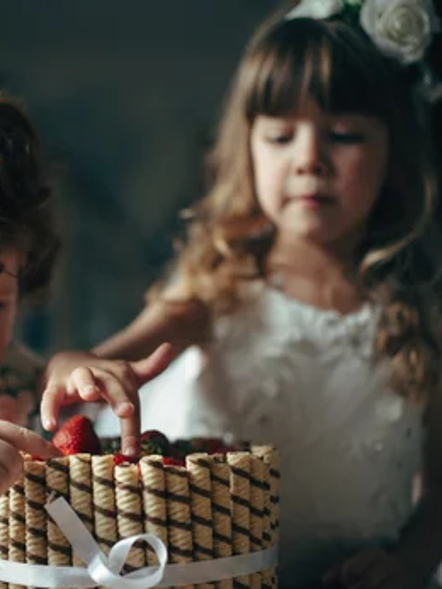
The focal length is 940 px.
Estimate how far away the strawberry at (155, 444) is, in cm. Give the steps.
Edge pixels: (140, 444), (170, 444)
Actual span ≈ 2.4 cm
Apparent span = 170 − 140 = 30 px
Depth = focal length × actual span ÷ apparent span = 940 × 2.4 ÷ 30 = 75.2 cm
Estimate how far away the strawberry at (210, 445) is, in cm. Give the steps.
Edge pixels: (196, 446), (229, 446)
Actual span ≈ 2.9 cm
Apparent span = 229 − 196 = 33 px
Depth = focal length × actual span ÷ apparent span = 940 × 2.9 ÷ 33 = 82.6 cm
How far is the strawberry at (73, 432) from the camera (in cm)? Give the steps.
Edge pixels: (51, 441), (100, 442)
Actual span ≈ 4.0 cm
Apparent span = √((100 − 51)² + (442 − 441)²) = 49 px
Depth = focal length × actual span ÷ apparent span = 940 × 4.0 ÷ 49 = 76.7 cm
